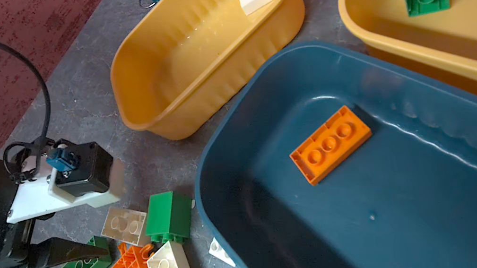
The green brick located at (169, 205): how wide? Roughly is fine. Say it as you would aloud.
Forty-four millimetres.
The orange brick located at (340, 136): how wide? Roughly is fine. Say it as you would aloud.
Thirty-three millimetres.
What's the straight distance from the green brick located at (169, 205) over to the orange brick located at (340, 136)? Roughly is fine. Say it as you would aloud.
One hundred seventy-four millimetres.
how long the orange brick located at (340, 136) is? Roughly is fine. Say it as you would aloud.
Sixty-four millimetres.
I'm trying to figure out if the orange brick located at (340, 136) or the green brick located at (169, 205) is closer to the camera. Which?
The orange brick.
